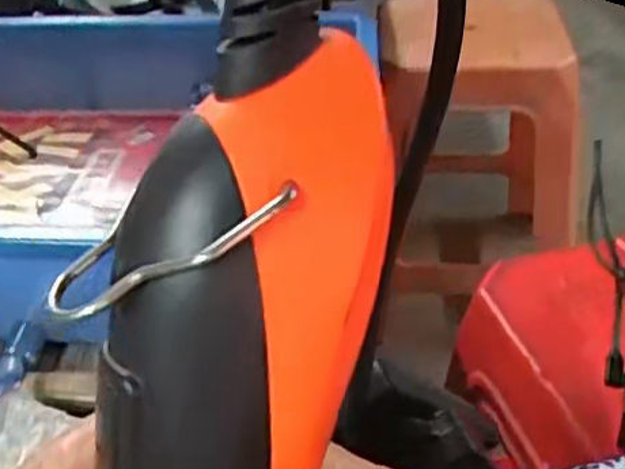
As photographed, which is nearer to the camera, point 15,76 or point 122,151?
point 122,151

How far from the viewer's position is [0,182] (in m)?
0.567

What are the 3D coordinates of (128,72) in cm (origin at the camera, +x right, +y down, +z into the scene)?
(-14.4, -12.6, 65.1)

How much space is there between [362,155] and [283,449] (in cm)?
4.6

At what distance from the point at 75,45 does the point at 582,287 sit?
443 millimetres

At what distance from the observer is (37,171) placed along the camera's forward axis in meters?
0.574

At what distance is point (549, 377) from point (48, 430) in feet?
1.273

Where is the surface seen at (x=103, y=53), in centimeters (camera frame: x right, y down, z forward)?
(-16.0, -13.8, 63.9)

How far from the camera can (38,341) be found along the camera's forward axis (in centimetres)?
42.5

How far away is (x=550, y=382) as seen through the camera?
2.005ft

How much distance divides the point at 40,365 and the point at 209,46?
286 mm

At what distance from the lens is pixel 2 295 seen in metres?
0.405

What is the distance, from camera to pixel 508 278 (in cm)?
67.4

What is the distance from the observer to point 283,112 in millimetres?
121

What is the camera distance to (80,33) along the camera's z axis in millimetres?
629

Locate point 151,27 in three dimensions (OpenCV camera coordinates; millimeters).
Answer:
(-117, -150, 607)

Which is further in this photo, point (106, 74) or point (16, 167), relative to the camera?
point (106, 74)

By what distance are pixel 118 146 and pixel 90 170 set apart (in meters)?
0.034

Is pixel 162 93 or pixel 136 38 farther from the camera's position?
pixel 162 93

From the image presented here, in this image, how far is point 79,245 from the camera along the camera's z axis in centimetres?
38.2

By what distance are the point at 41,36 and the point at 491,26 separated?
70.1cm
